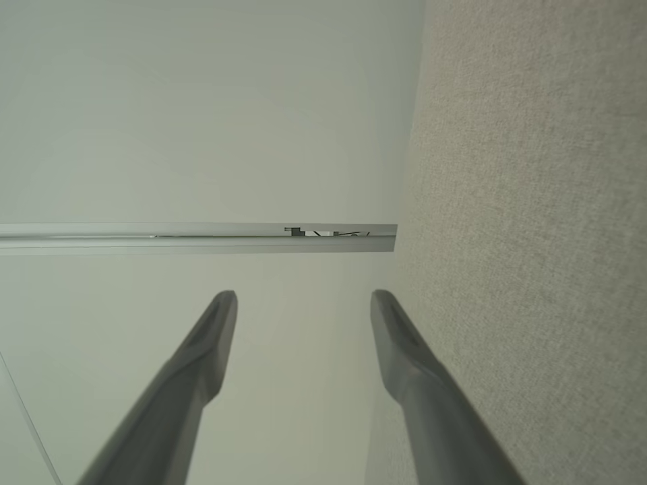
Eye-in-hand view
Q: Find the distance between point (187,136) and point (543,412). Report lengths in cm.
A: 68.3 cm
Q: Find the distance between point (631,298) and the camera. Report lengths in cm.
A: 12.8 cm
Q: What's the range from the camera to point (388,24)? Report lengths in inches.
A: 24.9 in
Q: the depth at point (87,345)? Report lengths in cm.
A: 77.5 cm
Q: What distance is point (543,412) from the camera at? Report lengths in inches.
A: 6.4 in
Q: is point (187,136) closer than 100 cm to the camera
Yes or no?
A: Yes
